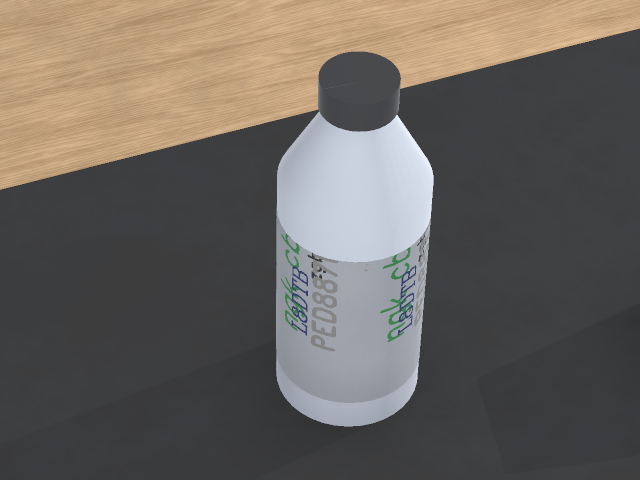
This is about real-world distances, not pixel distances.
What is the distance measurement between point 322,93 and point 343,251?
0.206ft

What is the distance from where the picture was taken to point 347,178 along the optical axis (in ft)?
2.304

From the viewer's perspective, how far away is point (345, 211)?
706mm

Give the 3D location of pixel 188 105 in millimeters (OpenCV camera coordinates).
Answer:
(-130, -133, 1885)

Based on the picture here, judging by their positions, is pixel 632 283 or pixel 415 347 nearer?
pixel 415 347

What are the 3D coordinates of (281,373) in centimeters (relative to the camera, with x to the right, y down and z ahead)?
(-1.6, 5.5, 79.2)

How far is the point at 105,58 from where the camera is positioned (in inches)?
76.14

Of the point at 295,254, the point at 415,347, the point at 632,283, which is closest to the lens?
the point at 295,254

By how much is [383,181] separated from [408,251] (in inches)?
1.40

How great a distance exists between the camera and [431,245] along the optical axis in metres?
0.863

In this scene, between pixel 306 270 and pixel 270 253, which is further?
pixel 270 253

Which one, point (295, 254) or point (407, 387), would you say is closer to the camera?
point (295, 254)

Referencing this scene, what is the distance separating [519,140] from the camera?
915 mm

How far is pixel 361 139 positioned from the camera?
2.290ft

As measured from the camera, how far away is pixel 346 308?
73.8 cm

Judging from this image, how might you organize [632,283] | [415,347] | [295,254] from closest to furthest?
1. [295,254]
2. [415,347]
3. [632,283]

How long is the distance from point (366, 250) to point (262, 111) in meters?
1.175

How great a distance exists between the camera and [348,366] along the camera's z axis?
2.497 ft

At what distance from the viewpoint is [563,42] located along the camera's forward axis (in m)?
1.966

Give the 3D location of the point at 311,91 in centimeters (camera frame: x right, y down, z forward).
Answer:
(-0.8, -14.8, 190.4)

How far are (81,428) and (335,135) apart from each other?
0.177 metres

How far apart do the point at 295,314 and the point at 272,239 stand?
115 mm

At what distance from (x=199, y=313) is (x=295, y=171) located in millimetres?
136
